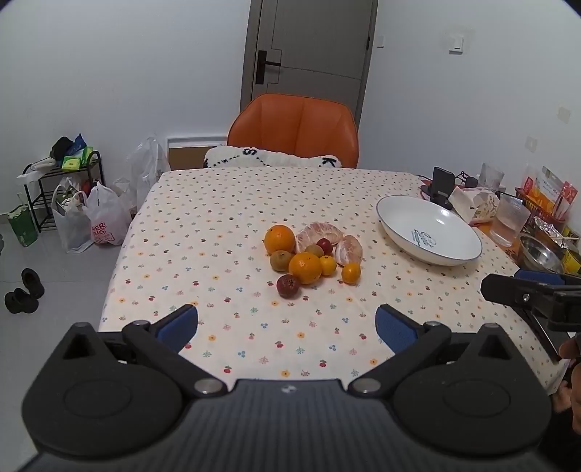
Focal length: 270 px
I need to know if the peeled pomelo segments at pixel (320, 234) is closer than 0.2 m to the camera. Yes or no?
no
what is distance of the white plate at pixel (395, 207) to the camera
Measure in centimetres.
48.9 cm
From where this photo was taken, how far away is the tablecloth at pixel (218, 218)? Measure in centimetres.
43.4 cm
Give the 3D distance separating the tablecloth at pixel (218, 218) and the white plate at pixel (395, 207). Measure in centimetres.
32.7 cm
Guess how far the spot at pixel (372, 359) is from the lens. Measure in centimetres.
24.8 cm
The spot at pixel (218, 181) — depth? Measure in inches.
22.0 in
